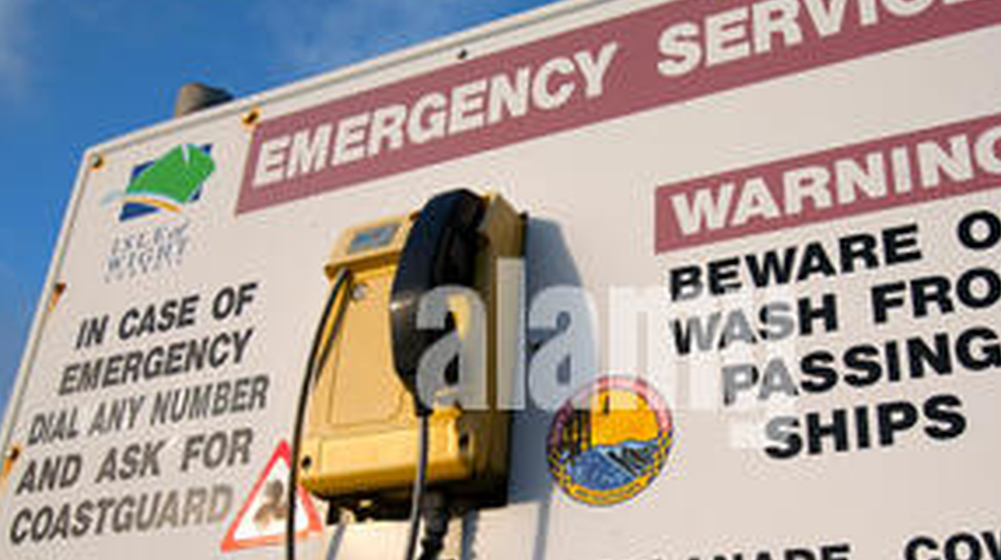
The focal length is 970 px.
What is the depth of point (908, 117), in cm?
86.9
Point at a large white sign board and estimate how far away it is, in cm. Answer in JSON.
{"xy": [722, 281], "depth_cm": 86.0}
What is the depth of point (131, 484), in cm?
103.5
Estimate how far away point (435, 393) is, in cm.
81.8
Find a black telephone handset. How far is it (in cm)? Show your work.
Pixel: (432, 271)
Edge pixels: (414, 407), (460, 190)
Apparent size = sqrt((460 - 414)^2 + (407 - 190)^2) = 222 px
Real size: about 19.6 cm
Depth = focal length * real size / apparent size = 970 * 19.6 / 222 = 85.6 cm
